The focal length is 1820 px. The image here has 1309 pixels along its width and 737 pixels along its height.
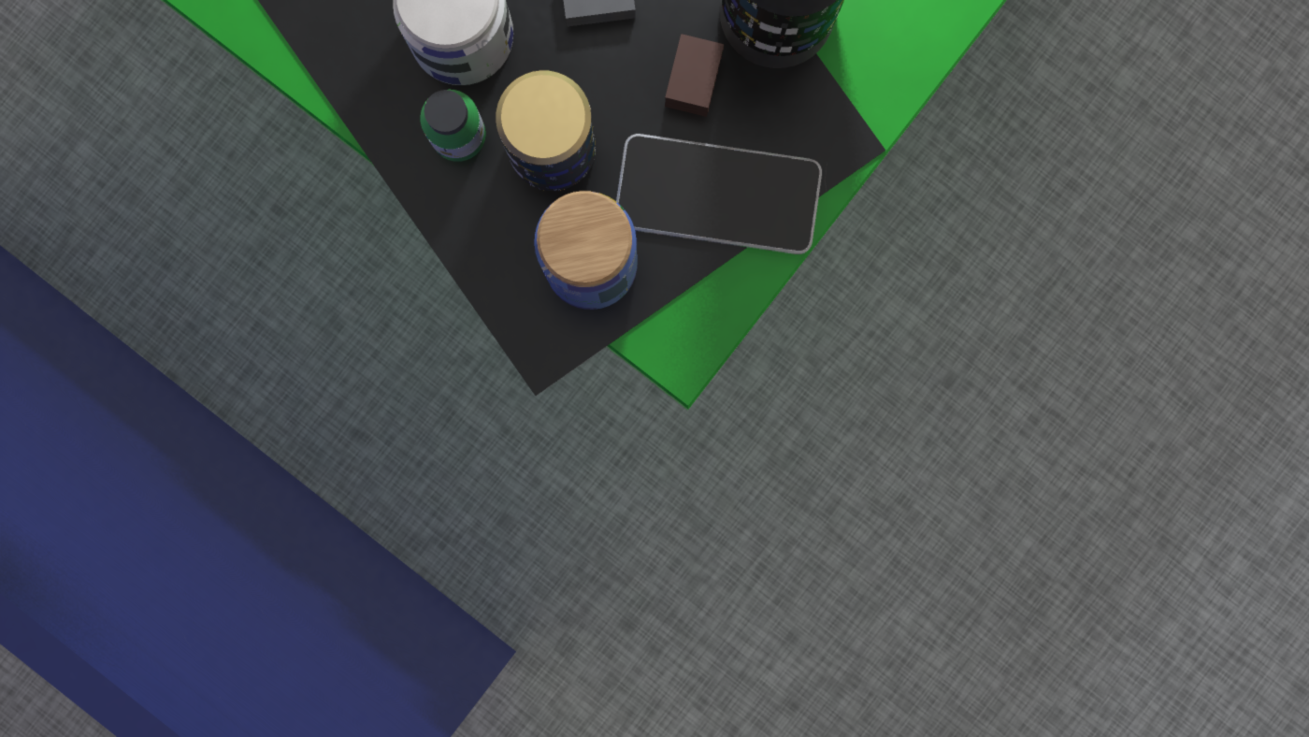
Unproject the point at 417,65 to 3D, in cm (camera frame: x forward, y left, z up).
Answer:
(138.3, 18.0, 23.0)

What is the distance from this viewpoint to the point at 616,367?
213.2cm

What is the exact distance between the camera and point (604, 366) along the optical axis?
213.2 cm

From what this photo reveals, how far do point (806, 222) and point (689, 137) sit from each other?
0.110 m

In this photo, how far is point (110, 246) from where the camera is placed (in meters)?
2.139

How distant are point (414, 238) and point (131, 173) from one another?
34.3cm

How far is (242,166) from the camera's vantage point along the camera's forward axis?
2.145m

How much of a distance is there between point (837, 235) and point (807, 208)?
0.781m

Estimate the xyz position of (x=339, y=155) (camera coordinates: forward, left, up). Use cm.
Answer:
(214.6, 37.1, 25.1)

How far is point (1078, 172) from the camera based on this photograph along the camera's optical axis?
2.148 meters

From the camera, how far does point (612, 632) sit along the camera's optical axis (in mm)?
2113

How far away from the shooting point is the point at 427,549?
83.40 inches

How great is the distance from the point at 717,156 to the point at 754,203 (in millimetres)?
45

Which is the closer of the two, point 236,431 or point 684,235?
point 684,235

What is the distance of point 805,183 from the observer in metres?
1.370

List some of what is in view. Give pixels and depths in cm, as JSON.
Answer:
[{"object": "can", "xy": [547, 130], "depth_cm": 125.7}, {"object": "phone", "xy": [719, 194], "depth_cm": 136.9}]

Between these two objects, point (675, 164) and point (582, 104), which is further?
point (675, 164)

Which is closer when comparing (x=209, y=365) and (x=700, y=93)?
(x=700, y=93)
